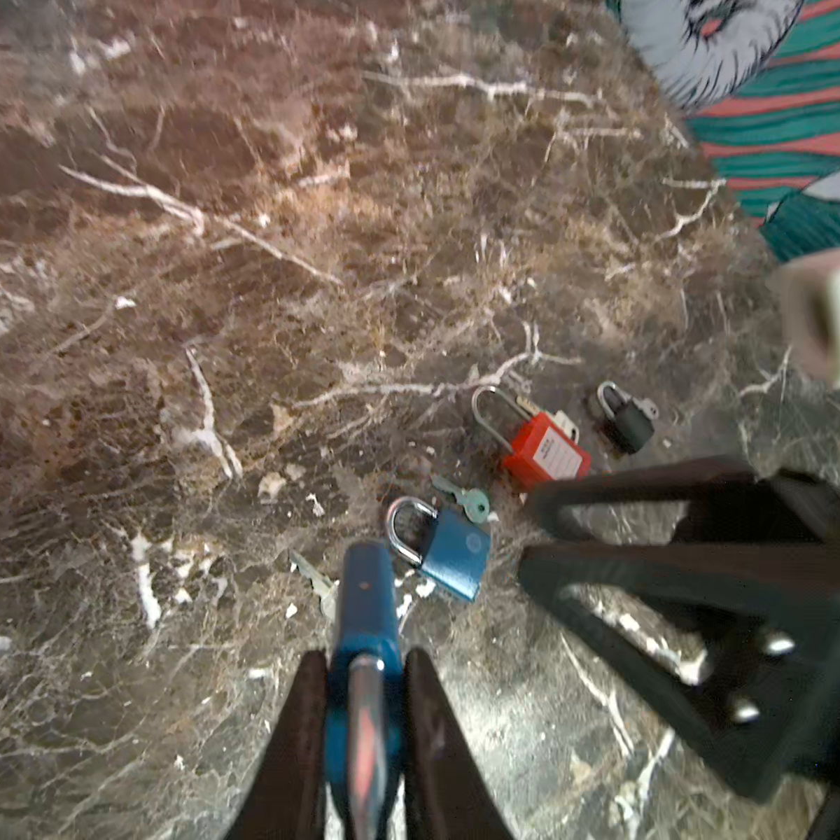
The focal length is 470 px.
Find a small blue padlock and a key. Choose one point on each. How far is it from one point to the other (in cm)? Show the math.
Small blue padlock: pixel (459, 544), depth ≈ 26.2 cm
Key: pixel (473, 500), depth ≈ 29.0 cm
Difference in the image plane ≈ 2.3 cm
Depth difference = 29.0 - 26.2 = 2.8 cm
Straight-line distance = √(difference in the image plane² + depth difference²) = √(2.3² + 2.8²) = 3.6 cm
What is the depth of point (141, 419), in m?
0.24
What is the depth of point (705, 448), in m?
0.38
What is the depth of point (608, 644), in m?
0.15
